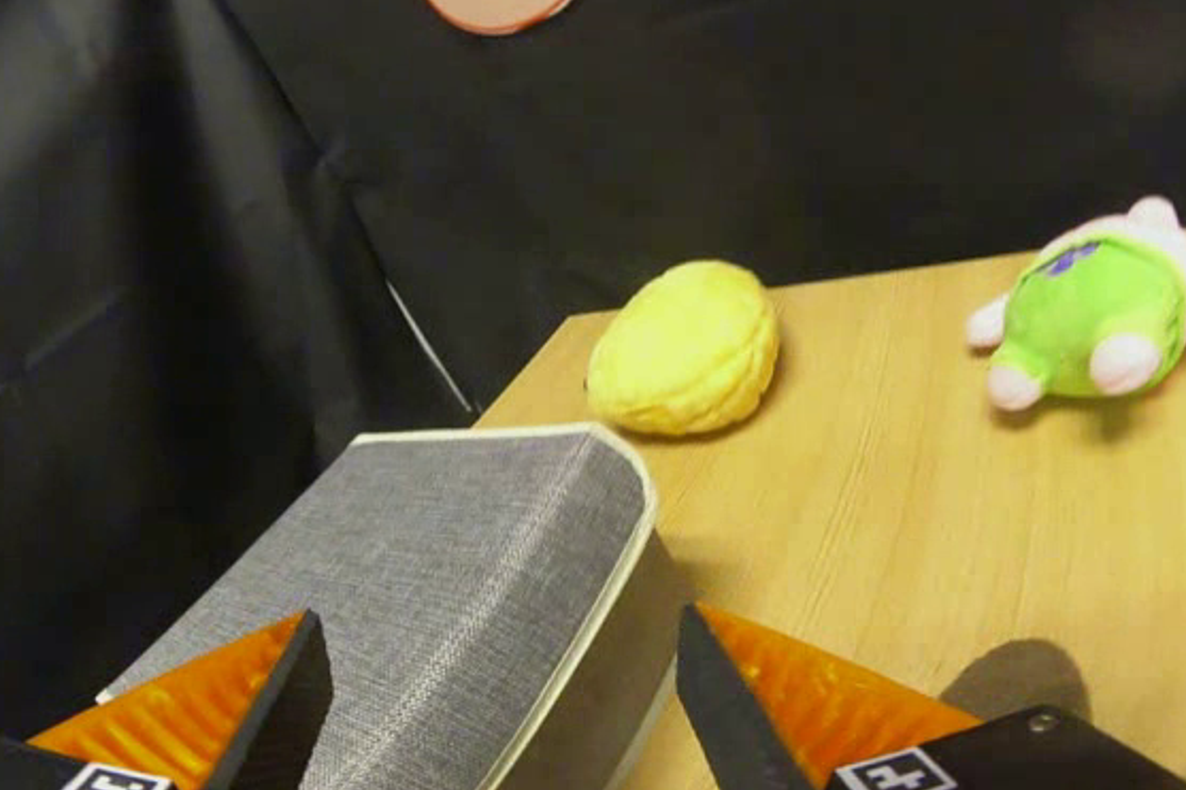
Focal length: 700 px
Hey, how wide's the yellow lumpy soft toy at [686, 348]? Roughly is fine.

Maybe 6 inches.

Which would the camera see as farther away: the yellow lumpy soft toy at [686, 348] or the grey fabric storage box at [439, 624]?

That's the yellow lumpy soft toy.

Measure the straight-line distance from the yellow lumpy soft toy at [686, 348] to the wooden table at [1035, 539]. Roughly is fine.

~12 inches

